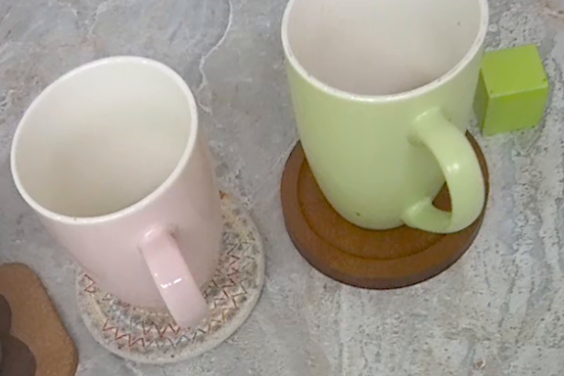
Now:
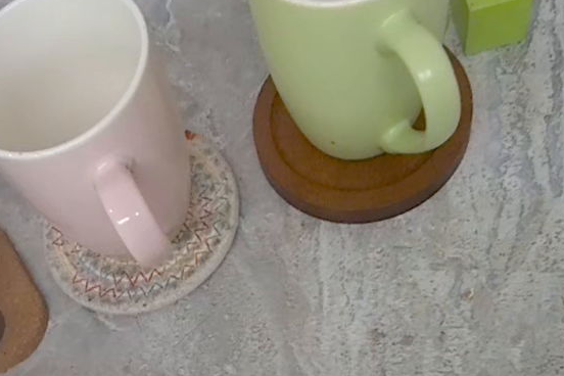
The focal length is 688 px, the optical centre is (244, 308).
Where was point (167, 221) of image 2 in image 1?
[200, 280]
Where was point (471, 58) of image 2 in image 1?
[487, 139]
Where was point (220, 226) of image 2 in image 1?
[246, 284]
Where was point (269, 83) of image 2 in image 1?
[298, 151]
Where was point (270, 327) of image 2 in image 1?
out of view
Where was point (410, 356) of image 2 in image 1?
out of view
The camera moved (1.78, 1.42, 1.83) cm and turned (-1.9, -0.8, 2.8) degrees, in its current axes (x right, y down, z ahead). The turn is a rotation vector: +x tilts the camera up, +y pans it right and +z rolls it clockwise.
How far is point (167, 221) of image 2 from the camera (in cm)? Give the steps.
Same point in image 1: (200, 280)
Lens distortion: small
Without the rotation = (200, 280) rotated by (1.9, 0.8, -2.8) degrees = (208, 259)
Parallax in x = 208 - 167 = 41 px
Pixels from centre = 208 - 244 = -36 px
Depth = (focal length * move right - pixels from centre * move ahead) / parallax = (688 * 1.78 - (-36) * 1.83) / 41 = (1224.64 - (-65.88)) / 41 = 1290.52 / 41 = 31.5 cm
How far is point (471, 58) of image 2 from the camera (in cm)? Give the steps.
Same point in image 1: (487, 139)
Lens distortion: small, but non-square pixels can throw off triangulation
Estimated depth: about 35.7 cm
